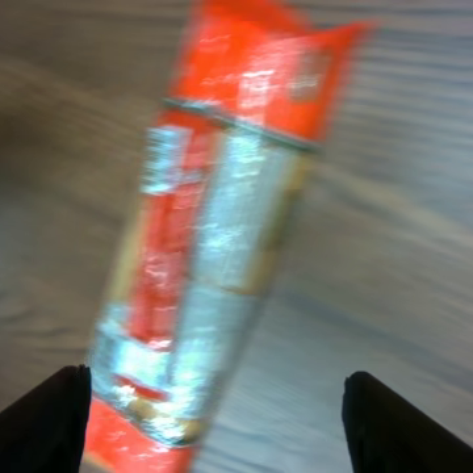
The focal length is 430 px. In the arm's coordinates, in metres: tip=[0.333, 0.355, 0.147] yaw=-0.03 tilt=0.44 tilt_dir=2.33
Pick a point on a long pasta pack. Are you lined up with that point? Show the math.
Long pasta pack: at (234, 135)
Going straight down, the gripper lands at: (304, 266)
Error right in the image ≈ -0.030 m
Error up in the image ≈ 0.068 m
Image right, in the arm's axes = (cos(yaw), sin(yaw)) = (cos(-0.03), sin(-0.03)) = (1.000, -0.030)
Image up, in the arm's axes = (-sin(yaw), cos(yaw)) = (0.030, 1.000)
Move = error right × image right + error up × image up = -0.030 × (1.000, -0.030) + 0.068 × (0.030, 1.000) = (-0.028, 0.069) m
New position = tip + move = (0.333, 0.355) + (-0.028, 0.069) = (0.305, 0.424) m
Length of the move = √((-0.028)² + 0.069²) = 0.074 m
Lined up (within 0.02 m)? 0.074 ≥ 0.02, so no
